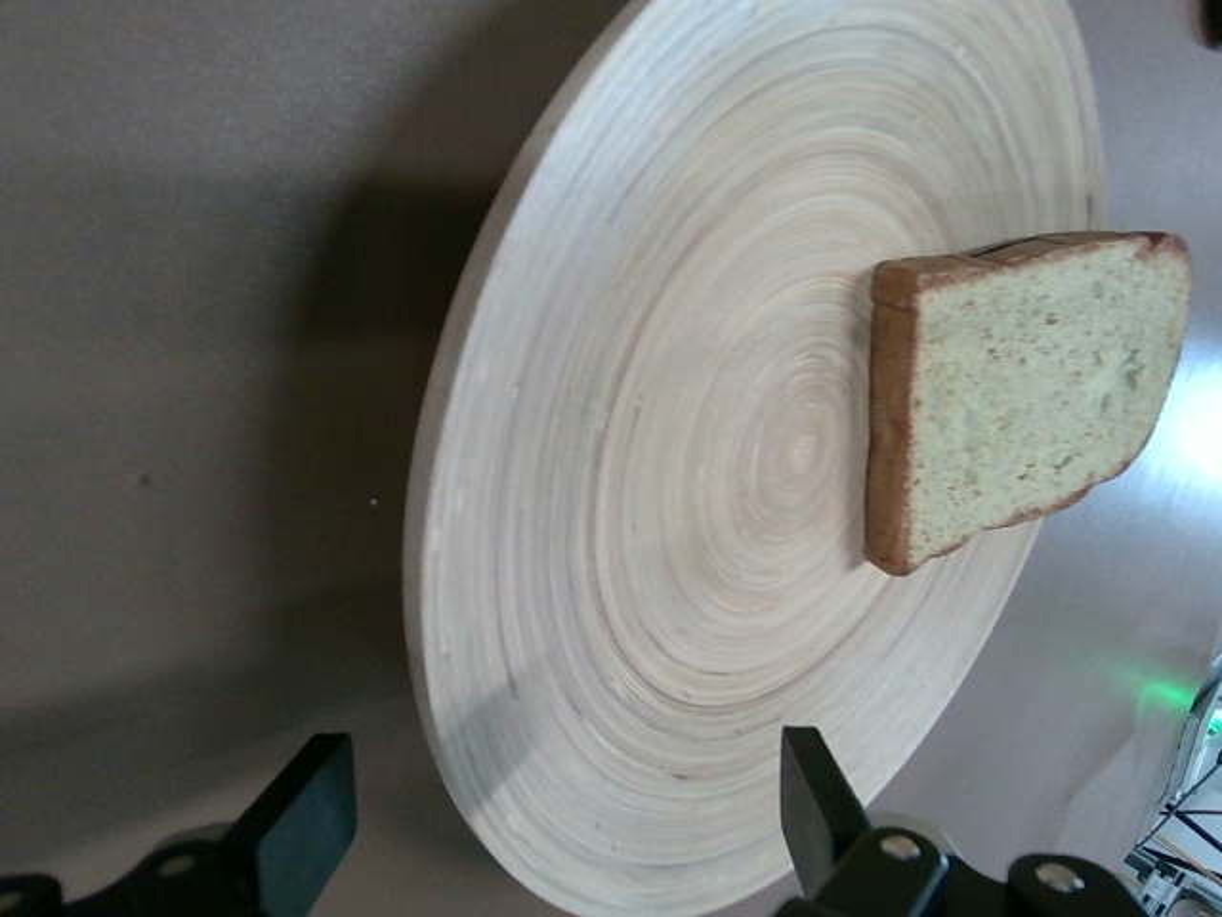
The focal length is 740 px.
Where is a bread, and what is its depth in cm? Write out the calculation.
Pixel: (1024, 354)
Endpoints: (1023, 520), (1031, 239)
Span in pixels = sqrt((1031 - 1023)^2 + (520 - 239)^2) = 281 px
Physical span ≈ 11.0 cm
Depth = focal length * physical span / span in pixels = 740 * 11.0 / 281 = 29.0 cm
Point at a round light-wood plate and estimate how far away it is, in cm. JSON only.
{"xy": [642, 591], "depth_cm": 21.5}
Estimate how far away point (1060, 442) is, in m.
0.290
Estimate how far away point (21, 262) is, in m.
0.122
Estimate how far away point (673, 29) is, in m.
0.144
